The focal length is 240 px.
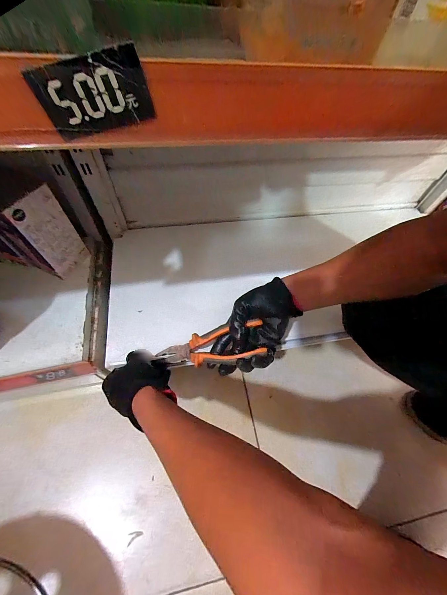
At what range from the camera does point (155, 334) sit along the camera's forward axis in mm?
460

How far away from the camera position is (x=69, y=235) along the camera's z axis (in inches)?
18.59

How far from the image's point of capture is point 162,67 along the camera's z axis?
0.417ft

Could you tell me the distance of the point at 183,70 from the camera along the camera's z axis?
0.130m

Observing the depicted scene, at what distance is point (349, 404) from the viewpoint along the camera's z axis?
0.551 m

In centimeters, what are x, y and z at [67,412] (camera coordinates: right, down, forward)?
(-33.1, 24.4, 50.1)

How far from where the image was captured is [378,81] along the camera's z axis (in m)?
0.154

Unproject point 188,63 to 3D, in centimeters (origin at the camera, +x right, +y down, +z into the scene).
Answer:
(-1.9, -12.6, 12.7)

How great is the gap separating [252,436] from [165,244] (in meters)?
0.503

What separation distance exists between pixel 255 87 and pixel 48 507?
2.178ft

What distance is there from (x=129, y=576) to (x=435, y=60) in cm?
71.7

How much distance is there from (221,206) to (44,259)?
408 mm

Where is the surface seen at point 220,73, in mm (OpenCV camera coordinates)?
(-2, -127, 134)

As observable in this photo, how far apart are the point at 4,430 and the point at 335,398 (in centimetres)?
71.4

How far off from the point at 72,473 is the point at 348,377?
61.9 cm

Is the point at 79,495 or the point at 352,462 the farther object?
the point at 352,462

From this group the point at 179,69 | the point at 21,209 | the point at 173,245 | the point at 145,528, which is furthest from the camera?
the point at 173,245

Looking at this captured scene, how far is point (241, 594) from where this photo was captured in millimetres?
136

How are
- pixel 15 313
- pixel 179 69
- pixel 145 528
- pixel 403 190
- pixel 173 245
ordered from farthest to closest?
pixel 403 190 > pixel 173 245 > pixel 15 313 > pixel 145 528 > pixel 179 69

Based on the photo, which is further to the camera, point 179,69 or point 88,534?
point 88,534

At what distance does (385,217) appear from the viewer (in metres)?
0.745

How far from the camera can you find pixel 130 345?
443 mm
